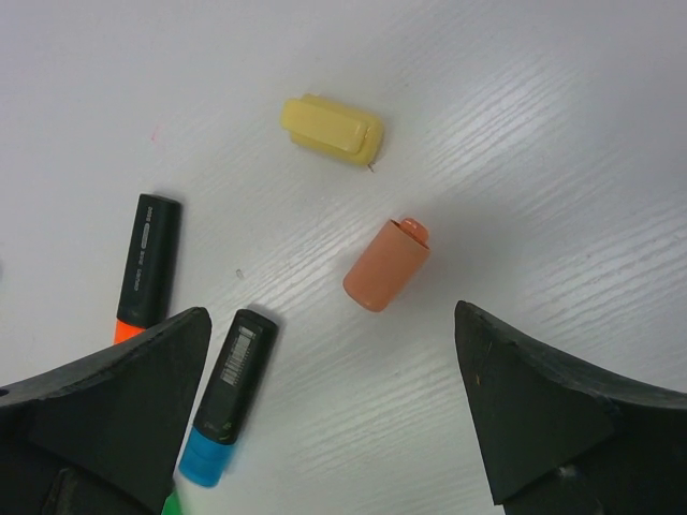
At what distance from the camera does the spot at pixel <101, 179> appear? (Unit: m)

0.248 metres

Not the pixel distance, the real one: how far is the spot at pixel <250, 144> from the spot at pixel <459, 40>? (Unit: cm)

11.2 centimetres

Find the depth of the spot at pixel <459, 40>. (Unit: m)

0.187 metres

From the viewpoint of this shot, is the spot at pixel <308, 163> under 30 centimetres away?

yes

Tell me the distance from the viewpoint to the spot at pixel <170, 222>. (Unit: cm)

23.1 centimetres

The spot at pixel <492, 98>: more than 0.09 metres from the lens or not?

yes

